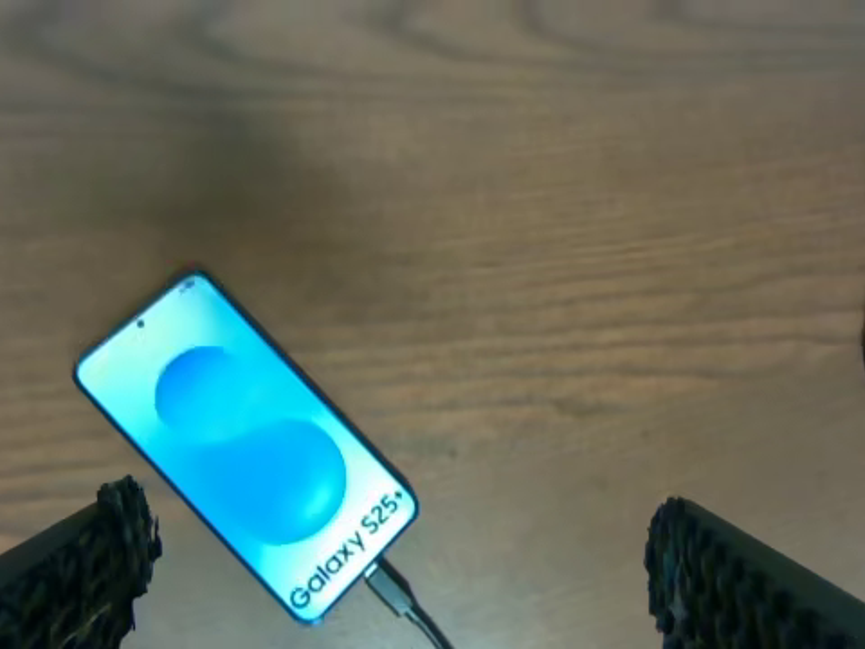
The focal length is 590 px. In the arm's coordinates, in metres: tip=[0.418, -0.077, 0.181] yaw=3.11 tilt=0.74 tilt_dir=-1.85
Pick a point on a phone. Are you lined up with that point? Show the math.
Phone: pixel (190, 379)
Spot straight below the gripper: (311, 497)
Gap right in the picture: about -0.057 m
Gap up in the picture: about 0.052 m
Picture right, in the arm's axes = (cos(yaw), sin(yaw)) = (cos(3.11), sin(3.11)) = (-1.000, 0.032)
Picture up, in the arm's axes = (-sin(yaw), cos(yaw)) = (-0.032, -1.000)
Move = gap right * picture right + gap up * picture up = -0.057 * (-1.000, 0.032) + 0.052 * (-0.032, -1.000) = (0.055, -0.054) m
Target = tip + move = (0.418, -0.077) + (0.055, -0.054) = (0.473, -0.131) m
Length of the move = sqrt(0.055^2 + (-0.054)^2) = 0.077 m
Lined up (within 0.02 m)? 0.077 >= 0.02, so no
